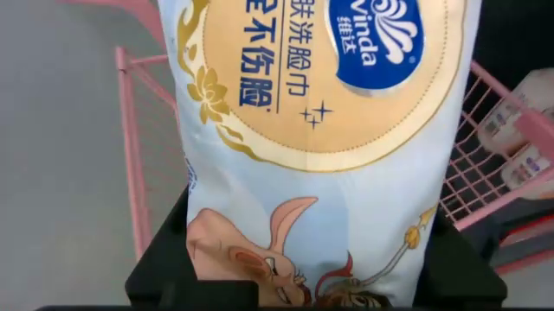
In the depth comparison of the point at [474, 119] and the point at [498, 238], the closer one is the point at [474, 119].
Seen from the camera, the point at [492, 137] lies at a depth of 390 mm.
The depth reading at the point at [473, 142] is 417 mm.
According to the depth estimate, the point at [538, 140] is 335 mm from the camera.
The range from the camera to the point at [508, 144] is 374 mm.
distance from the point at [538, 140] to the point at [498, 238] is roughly 229 mm
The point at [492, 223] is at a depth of 482 mm.
